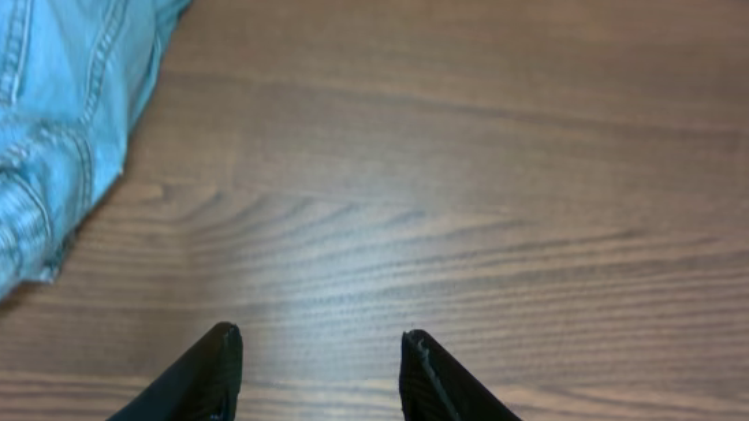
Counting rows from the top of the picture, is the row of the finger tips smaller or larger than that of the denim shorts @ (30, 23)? Larger
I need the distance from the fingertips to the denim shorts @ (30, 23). About 28.9 centimetres
